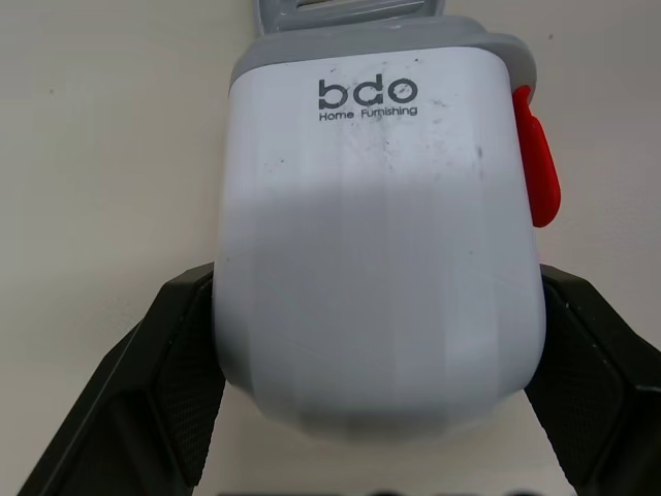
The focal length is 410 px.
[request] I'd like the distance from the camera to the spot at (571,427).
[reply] I'd say 2.7 in.
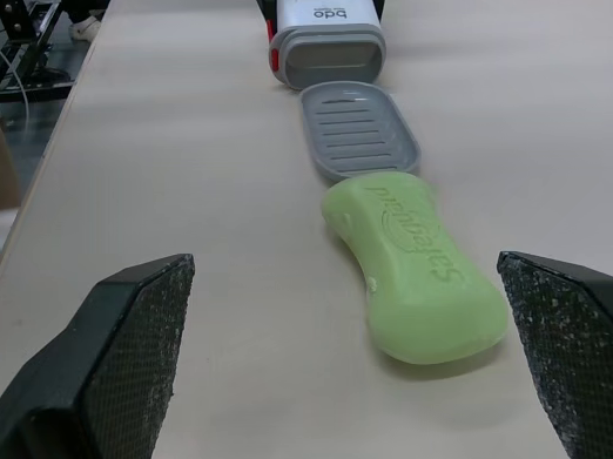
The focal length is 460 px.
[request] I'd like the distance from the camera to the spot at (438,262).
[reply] I'd say 6.3 in.
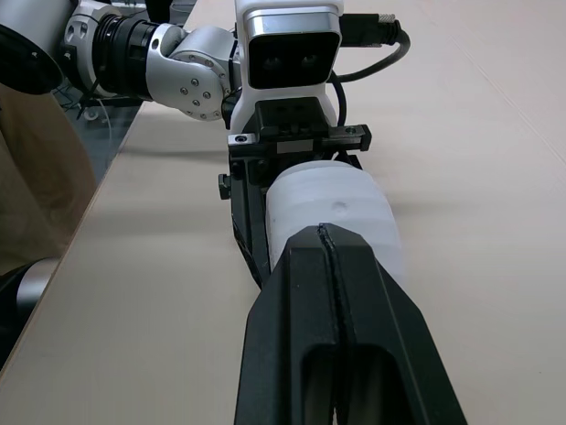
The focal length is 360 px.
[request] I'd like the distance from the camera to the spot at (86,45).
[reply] I'd say 10.0 in.
